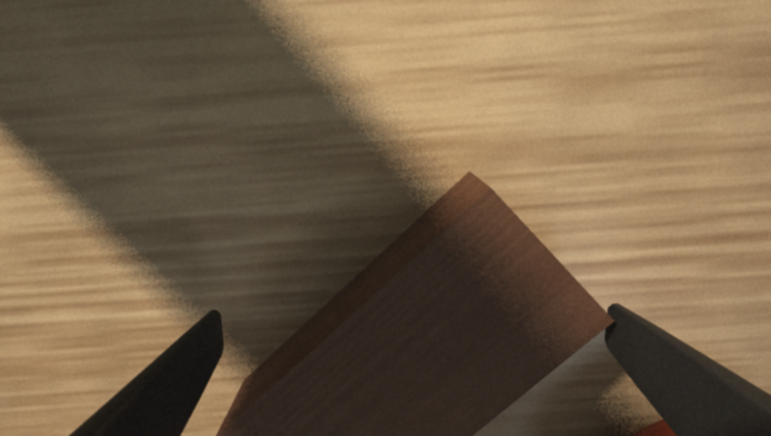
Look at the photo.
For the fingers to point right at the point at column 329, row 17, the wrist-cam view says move up.
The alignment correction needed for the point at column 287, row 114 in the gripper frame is 3.6 centimetres to the left and 5.6 centimetres up.
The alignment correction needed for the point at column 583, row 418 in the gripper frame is 6.0 centimetres to the right and 4.6 centimetres down.
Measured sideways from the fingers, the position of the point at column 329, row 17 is 2.3 centimetres to the left.
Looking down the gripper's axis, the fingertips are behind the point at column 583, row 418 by 2.2 centimetres.
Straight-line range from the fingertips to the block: 0.7 centimetres.
